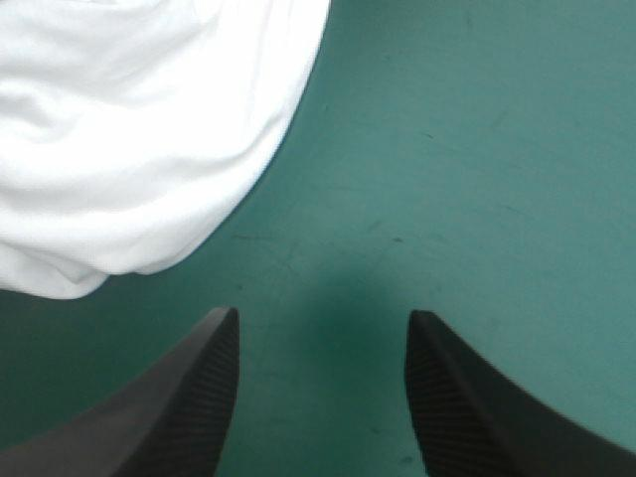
From where the picture was taken, the point at 182,160 is about 247 millimetres away.
The point at 426,79 lies at a distance from the point at 464,127 of about 32 millimetres.
From the lens, the point at 464,127 is about 252 millimetres away.
